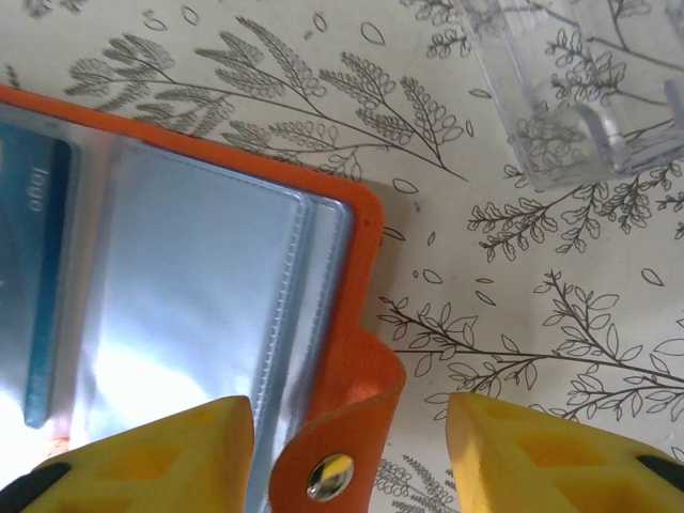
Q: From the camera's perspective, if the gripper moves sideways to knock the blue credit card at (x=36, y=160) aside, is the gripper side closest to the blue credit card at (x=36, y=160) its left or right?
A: left
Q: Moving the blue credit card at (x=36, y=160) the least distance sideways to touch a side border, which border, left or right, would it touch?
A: left
